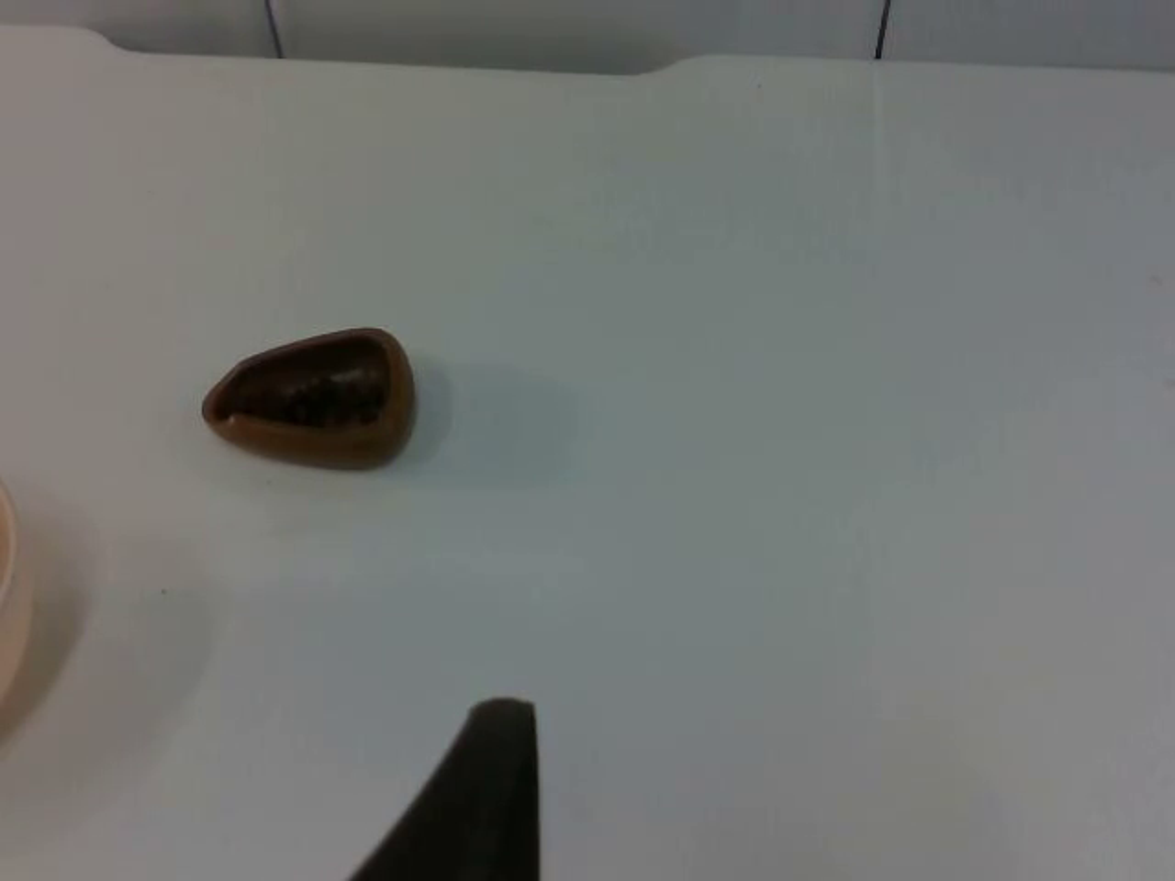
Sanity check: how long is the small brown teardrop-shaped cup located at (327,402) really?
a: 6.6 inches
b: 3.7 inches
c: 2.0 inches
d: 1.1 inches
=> b: 3.7 inches
